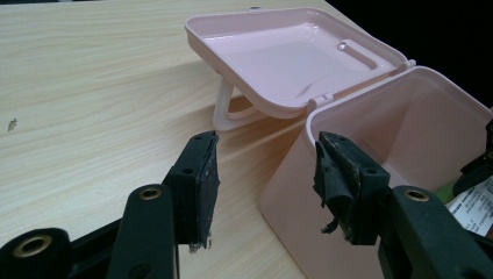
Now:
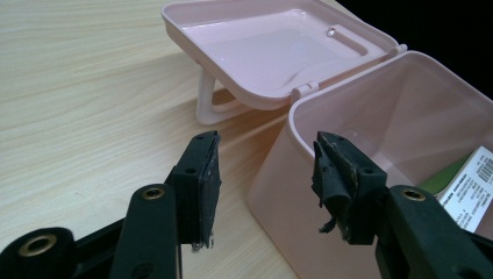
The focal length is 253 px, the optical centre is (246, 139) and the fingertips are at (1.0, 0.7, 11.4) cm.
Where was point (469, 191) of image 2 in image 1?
[477, 202]
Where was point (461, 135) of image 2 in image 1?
[467, 147]
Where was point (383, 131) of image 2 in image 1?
[391, 142]
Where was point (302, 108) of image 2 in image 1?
[317, 118]
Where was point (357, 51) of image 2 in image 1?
[367, 65]
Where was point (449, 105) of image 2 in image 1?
[456, 118]
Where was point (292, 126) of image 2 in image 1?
[309, 134]
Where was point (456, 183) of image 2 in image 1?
[464, 194]
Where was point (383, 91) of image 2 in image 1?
[392, 103]
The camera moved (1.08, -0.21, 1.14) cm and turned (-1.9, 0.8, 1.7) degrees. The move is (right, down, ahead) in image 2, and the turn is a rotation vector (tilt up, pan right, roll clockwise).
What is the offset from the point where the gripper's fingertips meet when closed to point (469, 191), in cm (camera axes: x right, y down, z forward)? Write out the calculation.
Same point in image 1: (477, 202)
Lens distortion: small
With the camera's turn undone = (477, 202) rotated by (1.9, -0.8, -1.7) degrees = (471, 186)
Parallax in y = 186 - 191 = -5 px, too small to triangulate
Depth by eye: about 20.5 cm
Right of the camera = (x - centre x) * depth / focal length = (469 - 246) * 20.5 / 253 = 18.1 cm
Down from the camera = (y - centre y) * depth / focal length = (191 - 139) * 20.5 / 253 = 4.2 cm
From the fingertips = (right, down, depth) - fingertips = (18.1, 4.2, 20.5) - (1.0, 0.7, 11.4) = (17.1, 3.5, 9.1) cm
Would the fingertips close on that exact spot? no
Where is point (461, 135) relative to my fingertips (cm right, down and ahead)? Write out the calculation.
Same point in image 1: (467, 147)
Lens distortion: small
With the camera's turn undone = (467, 147) rotated by (1.9, -0.8, -1.7) degrees = (461, 132)
Parallax in y = 132 - 135 = -3 px, too small to triangulate
Depth by eye: about 26.1 cm
Right of the camera: about 22.4 cm
Down from the camera: about -0.4 cm
From the fingertips = (right, down, depth) - fingertips = (22.4, -0.4, 26.1) - (1.0, 0.7, 11.4) = (21.4, -1.1, 14.7) cm
Would the fingertips close on that exact spot? no
